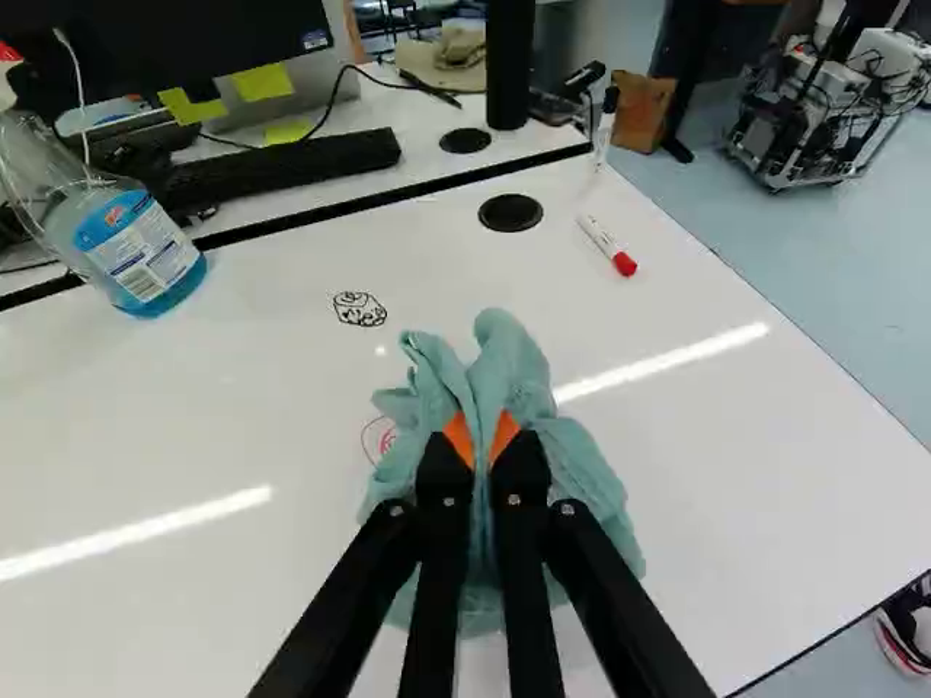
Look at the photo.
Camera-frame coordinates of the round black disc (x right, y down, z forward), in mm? 45, -205, 475
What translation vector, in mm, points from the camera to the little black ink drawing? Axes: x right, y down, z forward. -136, -64, 398
